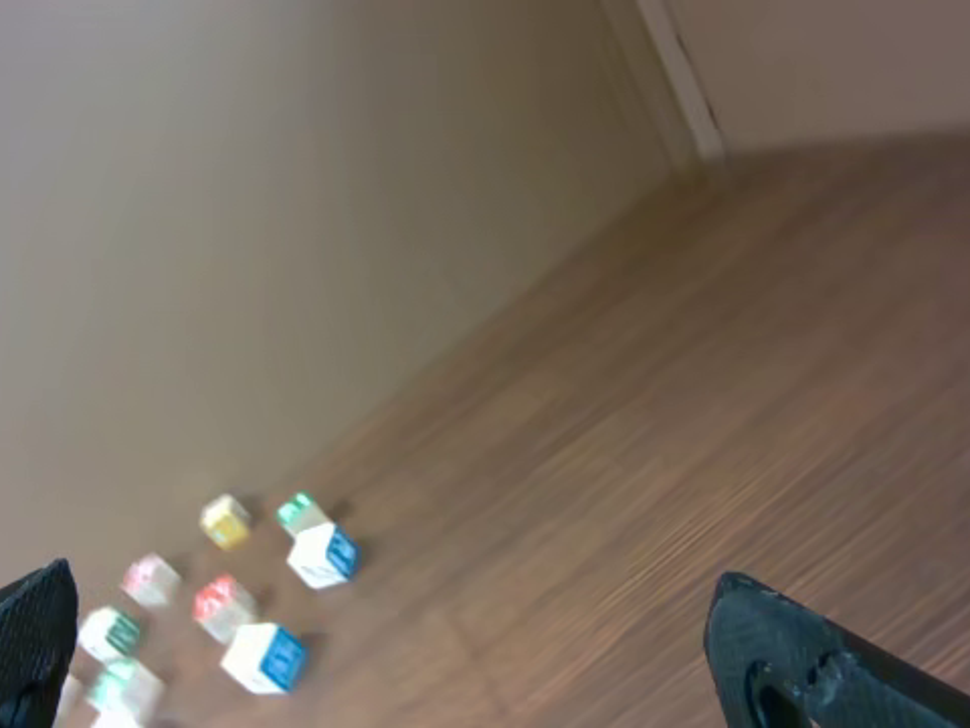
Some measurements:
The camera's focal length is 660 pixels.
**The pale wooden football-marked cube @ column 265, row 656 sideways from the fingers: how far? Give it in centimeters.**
left: 7.8

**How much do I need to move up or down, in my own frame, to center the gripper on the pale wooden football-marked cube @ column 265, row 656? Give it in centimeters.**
down: 25.5

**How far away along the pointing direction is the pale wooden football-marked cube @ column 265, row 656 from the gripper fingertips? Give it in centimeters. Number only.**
21.3

